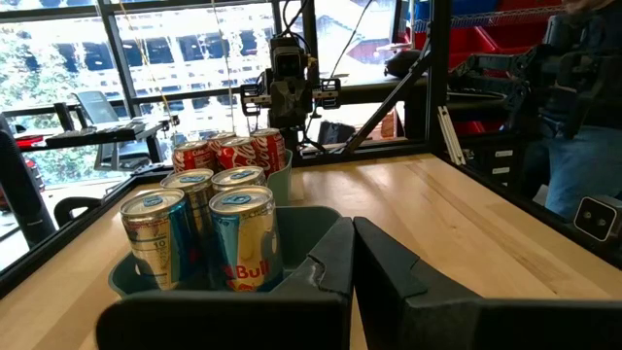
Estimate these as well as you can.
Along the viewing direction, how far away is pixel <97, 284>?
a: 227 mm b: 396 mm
b
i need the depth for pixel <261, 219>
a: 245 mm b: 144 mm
a
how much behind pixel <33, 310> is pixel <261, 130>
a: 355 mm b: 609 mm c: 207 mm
c
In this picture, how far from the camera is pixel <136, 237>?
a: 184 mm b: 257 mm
b
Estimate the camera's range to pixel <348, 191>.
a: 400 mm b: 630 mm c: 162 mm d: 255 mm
b
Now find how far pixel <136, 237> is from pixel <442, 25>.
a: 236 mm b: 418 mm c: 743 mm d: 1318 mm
c
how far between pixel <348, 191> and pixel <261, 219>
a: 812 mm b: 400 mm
b
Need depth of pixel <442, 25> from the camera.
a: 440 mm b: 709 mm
b
